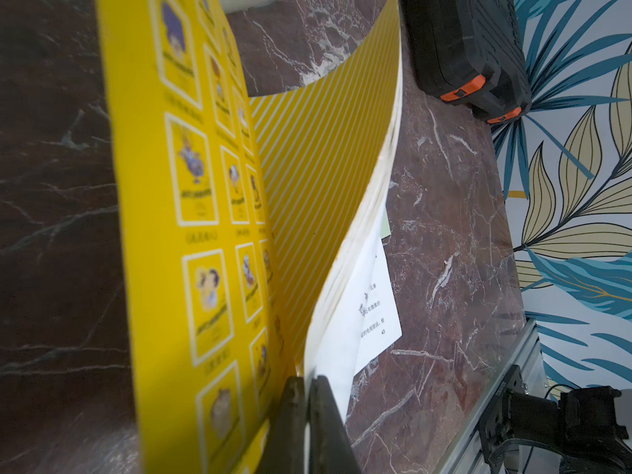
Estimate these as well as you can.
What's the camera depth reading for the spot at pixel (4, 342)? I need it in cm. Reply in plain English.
It's 10 cm away.
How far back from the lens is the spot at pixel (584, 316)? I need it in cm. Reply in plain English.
About 61 cm from the camera.
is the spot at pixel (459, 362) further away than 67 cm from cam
No.
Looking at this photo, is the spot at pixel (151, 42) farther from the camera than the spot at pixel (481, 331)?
No.
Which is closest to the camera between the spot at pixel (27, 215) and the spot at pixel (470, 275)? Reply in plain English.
The spot at pixel (27, 215) is the nearer one.
